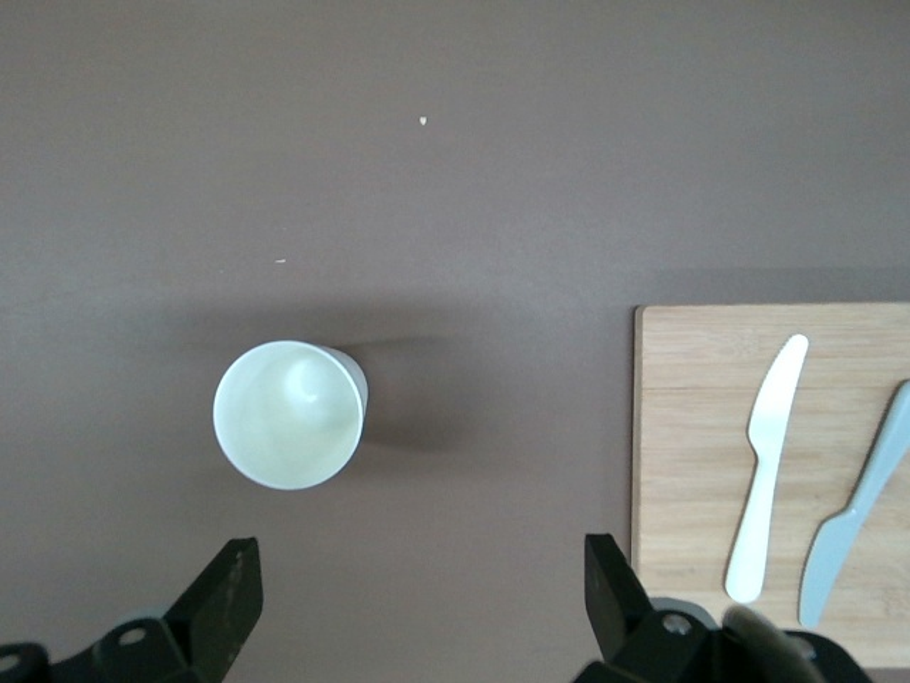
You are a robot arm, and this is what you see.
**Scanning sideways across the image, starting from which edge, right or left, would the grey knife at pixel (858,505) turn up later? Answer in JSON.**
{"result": "left"}

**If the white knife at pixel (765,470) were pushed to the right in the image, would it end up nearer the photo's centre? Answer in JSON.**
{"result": "no"}

